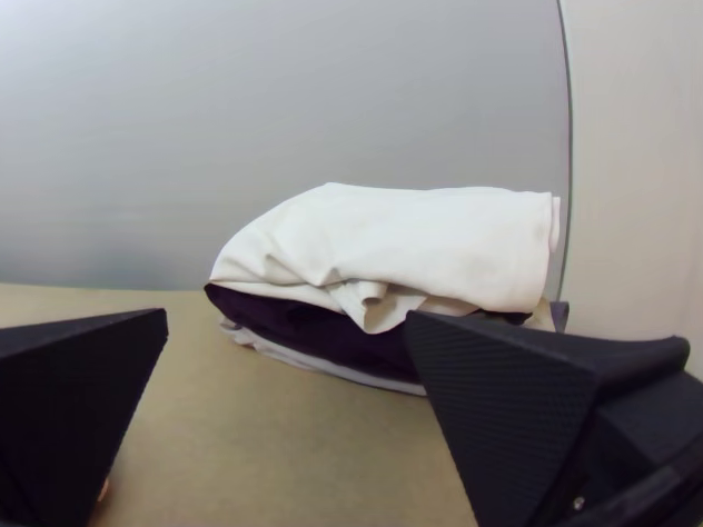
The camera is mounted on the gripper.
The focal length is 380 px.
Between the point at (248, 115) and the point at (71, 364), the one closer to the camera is the point at (71, 364).
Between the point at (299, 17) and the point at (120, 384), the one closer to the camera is the point at (120, 384).
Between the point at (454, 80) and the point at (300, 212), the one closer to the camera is the point at (300, 212).
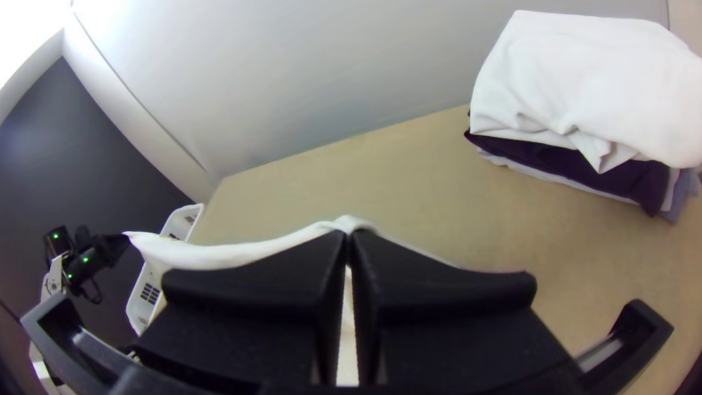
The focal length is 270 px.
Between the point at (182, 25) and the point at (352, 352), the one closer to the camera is the point at (352, 352).
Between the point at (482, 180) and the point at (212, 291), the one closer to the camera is the point at (212, 291).
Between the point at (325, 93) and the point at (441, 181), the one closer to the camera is the point at (441, 181).
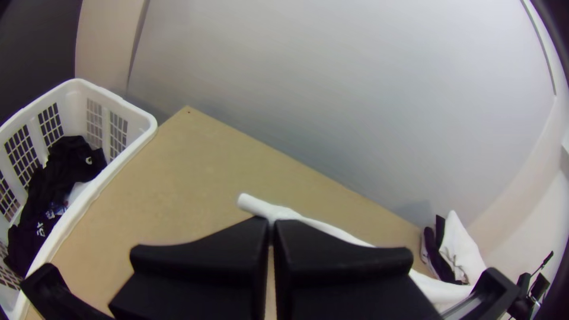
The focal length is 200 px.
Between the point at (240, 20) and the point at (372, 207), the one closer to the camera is the point at (240, 20).
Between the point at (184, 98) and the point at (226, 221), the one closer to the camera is the point at (226, 221).
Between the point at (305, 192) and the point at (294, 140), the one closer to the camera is the point at (305, 192).
